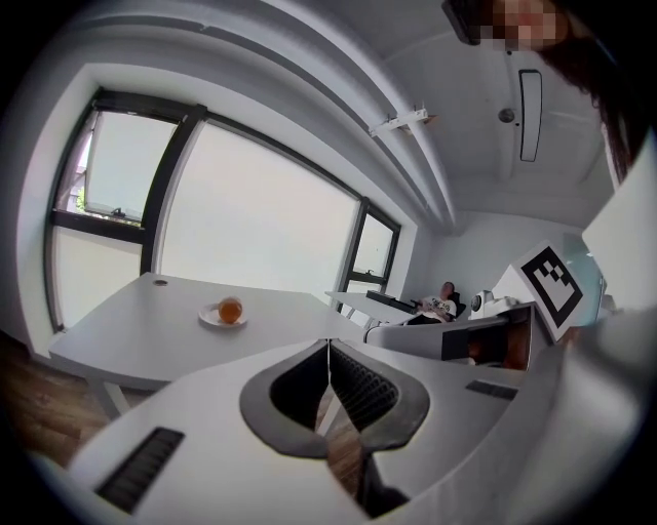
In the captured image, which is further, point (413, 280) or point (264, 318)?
point (413, 280)

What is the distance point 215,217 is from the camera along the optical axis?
0.885 meters

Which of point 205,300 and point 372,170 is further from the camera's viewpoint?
point 372,170

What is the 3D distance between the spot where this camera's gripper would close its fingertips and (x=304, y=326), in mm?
453

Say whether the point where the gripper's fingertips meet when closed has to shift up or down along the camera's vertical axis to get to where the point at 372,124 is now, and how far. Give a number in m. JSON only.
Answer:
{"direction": "up", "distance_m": 1.002}

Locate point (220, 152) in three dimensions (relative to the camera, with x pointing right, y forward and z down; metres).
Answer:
(-0.737, 0.796, -0.751)

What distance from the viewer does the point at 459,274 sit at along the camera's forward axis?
2204 millimetres

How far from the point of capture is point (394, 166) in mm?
1249

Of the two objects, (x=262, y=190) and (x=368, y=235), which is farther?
(x=368, y=235)

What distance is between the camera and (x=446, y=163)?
6.875ft

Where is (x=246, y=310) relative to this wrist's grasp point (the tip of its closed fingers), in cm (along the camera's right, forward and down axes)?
(-30.2, 39.9, 12.1)

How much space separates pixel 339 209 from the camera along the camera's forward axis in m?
1.529

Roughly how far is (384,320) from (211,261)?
1.175 m

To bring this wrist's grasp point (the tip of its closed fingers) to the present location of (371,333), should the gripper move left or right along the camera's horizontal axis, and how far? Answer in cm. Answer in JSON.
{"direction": "right", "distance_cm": 2.5}

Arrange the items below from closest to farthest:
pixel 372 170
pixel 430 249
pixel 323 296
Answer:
1. pixel 372 170
2. pixel 323 296
3. pixel 430 249

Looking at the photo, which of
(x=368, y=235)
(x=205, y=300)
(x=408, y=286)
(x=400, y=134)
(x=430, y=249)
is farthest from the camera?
(x=430, y=249)

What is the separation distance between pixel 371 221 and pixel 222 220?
1.555 m

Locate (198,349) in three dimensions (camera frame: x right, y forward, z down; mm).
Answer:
(-276, 247, 186)

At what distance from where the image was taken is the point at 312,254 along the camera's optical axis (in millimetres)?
1426

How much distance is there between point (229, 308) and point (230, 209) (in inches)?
33.08

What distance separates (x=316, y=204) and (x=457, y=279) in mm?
2618

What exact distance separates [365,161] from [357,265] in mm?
1108

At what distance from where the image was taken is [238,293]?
62.9 cm

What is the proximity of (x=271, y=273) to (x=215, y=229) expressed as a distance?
53.7cm

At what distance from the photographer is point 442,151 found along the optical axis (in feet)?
6.104

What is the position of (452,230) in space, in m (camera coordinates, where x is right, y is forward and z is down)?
(2.104, 2.199, -0.543)

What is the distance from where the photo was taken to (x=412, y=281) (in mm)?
2193
